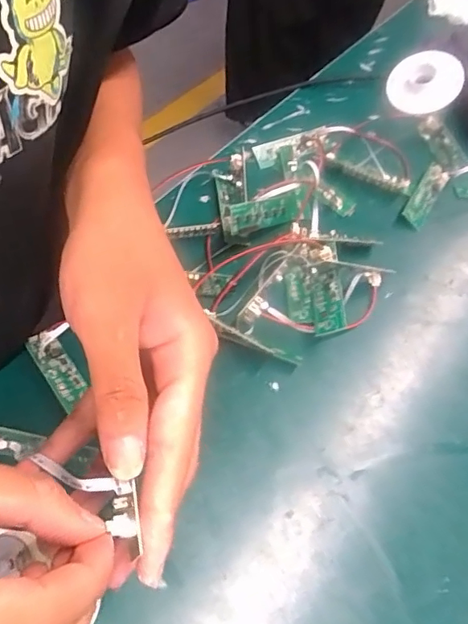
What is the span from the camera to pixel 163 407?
194mm

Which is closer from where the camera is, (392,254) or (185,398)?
(185,398)

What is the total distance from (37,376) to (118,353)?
16.6cm

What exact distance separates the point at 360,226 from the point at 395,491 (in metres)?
0.23

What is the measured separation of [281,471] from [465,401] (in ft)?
0.44

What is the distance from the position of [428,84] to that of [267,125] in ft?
0.53

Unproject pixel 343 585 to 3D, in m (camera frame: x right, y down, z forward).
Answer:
(0.059, 0.149, 0.296)

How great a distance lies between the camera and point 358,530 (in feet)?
1.02

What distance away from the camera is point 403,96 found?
0.52 metres

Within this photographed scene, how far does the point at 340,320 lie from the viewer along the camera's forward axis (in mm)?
358

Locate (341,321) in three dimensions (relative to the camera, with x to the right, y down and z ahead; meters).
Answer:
(0.071, 0.006, 0.358)

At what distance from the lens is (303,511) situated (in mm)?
312

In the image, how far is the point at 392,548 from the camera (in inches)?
12.15

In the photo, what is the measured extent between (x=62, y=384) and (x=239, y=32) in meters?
1.07

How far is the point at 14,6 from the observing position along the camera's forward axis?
17.9 centimetres

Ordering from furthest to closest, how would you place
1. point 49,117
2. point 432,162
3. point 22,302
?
point 432,162 > point 22,302 > point 49,117

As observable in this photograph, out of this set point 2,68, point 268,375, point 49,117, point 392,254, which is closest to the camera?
point 2,68

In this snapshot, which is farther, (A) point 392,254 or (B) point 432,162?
(B) point 432,162

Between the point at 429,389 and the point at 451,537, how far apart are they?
3.62 inches

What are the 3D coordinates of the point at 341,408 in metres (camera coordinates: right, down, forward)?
(0.070, 0.063, 0.352)

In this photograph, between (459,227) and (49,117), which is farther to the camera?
(459,227)

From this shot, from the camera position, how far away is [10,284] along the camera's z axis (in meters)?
0.27

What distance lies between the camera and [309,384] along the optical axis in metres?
0.36
